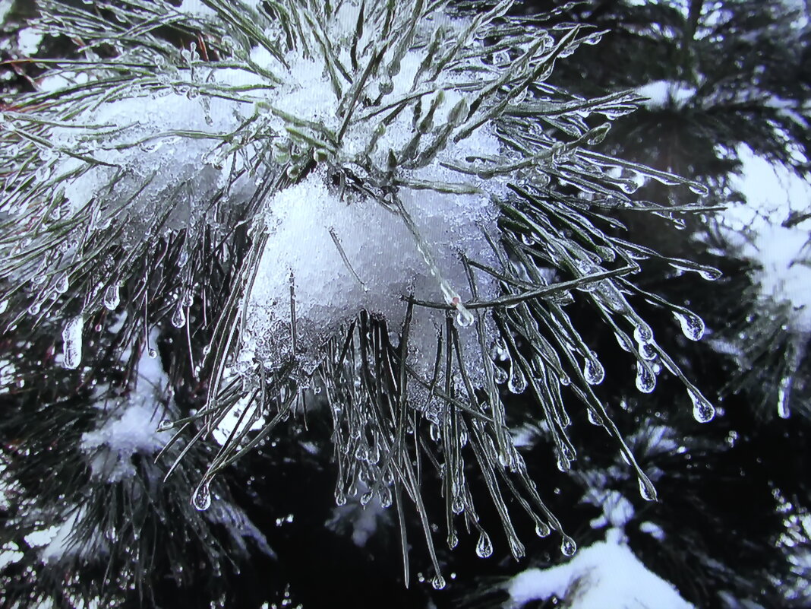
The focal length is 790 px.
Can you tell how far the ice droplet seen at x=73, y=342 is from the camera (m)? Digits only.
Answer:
0.222
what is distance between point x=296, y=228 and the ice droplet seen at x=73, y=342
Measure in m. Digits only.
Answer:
0.071
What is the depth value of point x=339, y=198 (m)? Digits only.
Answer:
0.215
